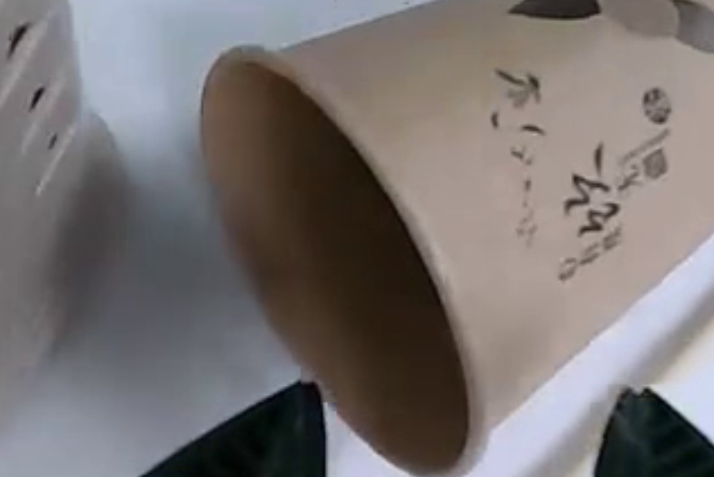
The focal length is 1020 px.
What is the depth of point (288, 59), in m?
0.138
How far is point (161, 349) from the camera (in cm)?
18.6
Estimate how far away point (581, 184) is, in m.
0.143
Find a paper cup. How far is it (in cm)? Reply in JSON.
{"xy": [459, 179], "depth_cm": 13.1}
